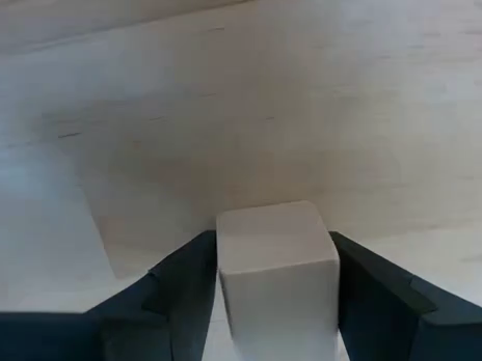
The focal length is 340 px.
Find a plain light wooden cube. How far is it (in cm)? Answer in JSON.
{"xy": [278, 262], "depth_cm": 8.1}
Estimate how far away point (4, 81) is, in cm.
8.3
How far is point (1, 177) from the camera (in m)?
0.10
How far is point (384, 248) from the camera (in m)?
0.12
